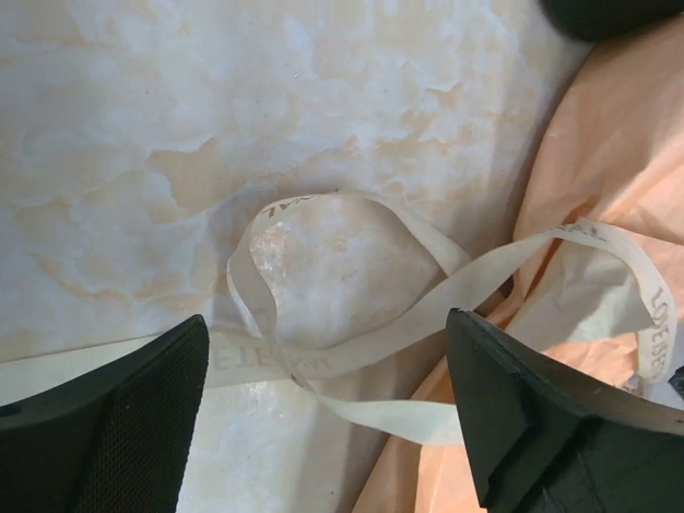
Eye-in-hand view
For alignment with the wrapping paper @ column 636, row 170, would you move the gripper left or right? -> Right.
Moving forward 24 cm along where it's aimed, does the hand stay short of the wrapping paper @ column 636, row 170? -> No
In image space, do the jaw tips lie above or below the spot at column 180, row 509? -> Above.
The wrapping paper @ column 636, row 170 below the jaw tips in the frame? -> No.
